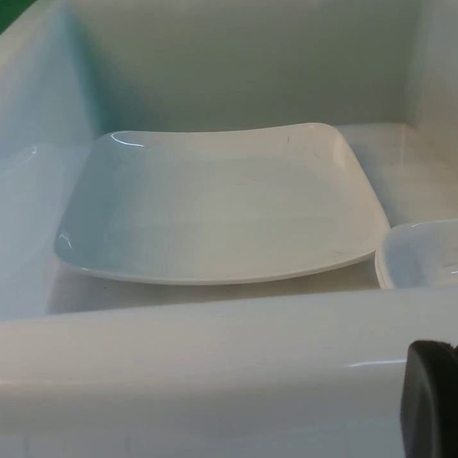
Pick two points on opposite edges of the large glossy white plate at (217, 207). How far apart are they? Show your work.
Real size ≈ 24.0 cm
Edges: (65, 212), (377, 199)
Size in the image = √((377 - 65)² + (212 - 199)²) = 312 px
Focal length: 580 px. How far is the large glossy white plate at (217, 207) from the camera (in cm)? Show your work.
Distance from the camera = focal length × real size / size in the image = 580 × 24.0 / 312 = 44.6 cm
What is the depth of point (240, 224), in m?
0.44
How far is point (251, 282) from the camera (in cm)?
36.9
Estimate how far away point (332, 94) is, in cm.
60.1
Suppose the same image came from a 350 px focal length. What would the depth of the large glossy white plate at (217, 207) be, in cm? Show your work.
Distance from the camera = focal length × real size / size in the image = 350 × 24.0 / 312 = 26.9 cm
